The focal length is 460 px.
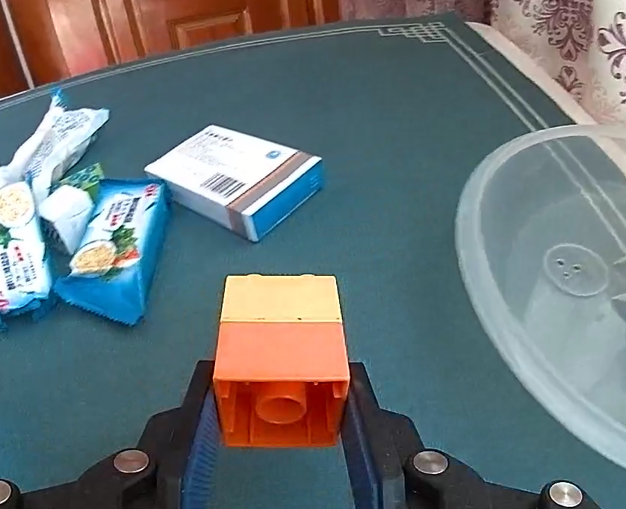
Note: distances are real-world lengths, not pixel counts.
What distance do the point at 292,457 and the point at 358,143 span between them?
0.221m

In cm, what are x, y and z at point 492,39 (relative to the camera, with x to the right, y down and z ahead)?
(21.0, -24.4, 45.8)

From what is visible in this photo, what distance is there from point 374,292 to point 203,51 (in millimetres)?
428

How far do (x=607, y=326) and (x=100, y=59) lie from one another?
3.751 feet

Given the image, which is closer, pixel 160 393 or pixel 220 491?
pixel 220 491

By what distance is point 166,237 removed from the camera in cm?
26.6

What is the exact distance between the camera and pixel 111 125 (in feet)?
1.295

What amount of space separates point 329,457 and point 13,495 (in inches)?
4.84

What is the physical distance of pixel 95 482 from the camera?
0.067m

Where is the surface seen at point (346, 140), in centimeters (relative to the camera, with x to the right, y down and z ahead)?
(2.5, -8.1, 32.2)

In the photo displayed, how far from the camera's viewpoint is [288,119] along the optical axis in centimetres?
35.5

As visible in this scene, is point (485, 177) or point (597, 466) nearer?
point (597, 466)

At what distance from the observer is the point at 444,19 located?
517mm

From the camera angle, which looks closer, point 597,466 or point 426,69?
point 597,466

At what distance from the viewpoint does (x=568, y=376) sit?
17.0cm

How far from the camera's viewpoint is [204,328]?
0.214m

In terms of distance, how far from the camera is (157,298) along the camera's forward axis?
0.231 m

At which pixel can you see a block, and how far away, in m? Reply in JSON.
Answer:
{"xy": [281, 359], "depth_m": 0.103}
